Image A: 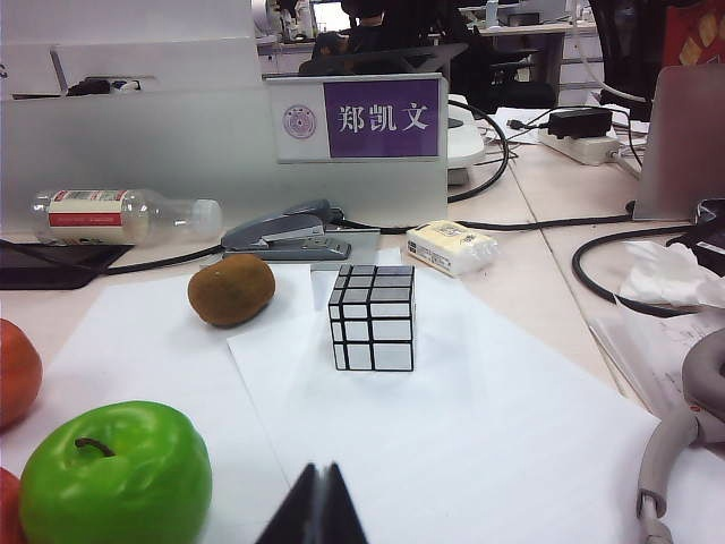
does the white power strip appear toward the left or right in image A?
right

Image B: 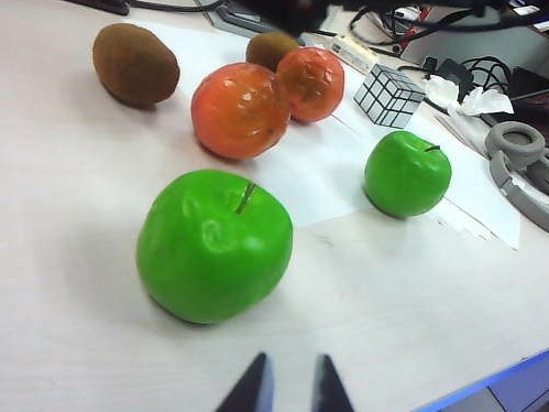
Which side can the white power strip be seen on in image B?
right

